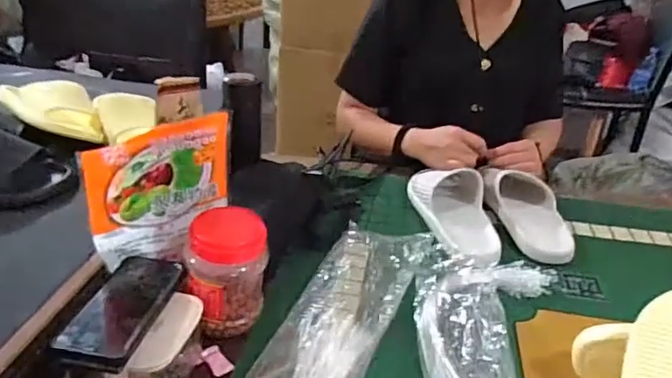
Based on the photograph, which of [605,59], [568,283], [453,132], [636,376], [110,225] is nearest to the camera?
[636,376]

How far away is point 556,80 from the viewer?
1.168m

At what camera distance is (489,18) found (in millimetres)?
1045

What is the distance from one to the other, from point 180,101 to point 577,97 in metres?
2.037

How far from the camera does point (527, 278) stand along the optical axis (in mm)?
744

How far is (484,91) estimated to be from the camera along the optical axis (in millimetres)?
1081

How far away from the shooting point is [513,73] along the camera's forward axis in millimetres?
1114

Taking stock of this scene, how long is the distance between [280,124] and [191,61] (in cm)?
83.0

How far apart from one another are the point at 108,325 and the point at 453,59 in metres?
0.789

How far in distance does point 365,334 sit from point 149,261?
0.283 meters

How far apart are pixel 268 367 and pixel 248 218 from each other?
16.4 cm

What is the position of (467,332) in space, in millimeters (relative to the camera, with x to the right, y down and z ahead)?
(148, 162, 614)

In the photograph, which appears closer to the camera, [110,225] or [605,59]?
[110,225]

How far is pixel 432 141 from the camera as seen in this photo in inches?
38.34

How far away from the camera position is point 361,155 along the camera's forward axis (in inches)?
43.80

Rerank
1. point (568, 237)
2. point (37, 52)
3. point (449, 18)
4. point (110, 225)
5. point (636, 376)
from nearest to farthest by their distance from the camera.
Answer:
point (636, 376), point (110, 225), point (568, 237), point (449, 18), point (37, 52)

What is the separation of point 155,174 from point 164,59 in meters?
0.957

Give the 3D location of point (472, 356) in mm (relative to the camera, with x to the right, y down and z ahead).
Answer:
(147, 179, 585)

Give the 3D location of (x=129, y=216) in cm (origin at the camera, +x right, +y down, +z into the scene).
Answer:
(-23.8, 3.2, 63.1)

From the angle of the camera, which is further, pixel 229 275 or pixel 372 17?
pixel 372 17

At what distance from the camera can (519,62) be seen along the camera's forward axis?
111.3 centimetres

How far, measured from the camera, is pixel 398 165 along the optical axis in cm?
110.8

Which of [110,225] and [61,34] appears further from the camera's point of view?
[61,34]
